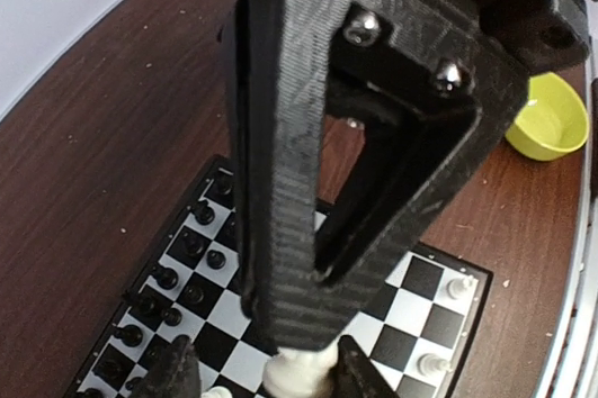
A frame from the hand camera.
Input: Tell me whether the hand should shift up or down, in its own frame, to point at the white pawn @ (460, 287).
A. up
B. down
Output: B
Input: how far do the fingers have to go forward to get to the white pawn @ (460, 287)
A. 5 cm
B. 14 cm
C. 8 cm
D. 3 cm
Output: B
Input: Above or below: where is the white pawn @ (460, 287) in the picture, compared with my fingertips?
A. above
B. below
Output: A
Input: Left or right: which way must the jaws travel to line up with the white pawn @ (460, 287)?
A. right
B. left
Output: A
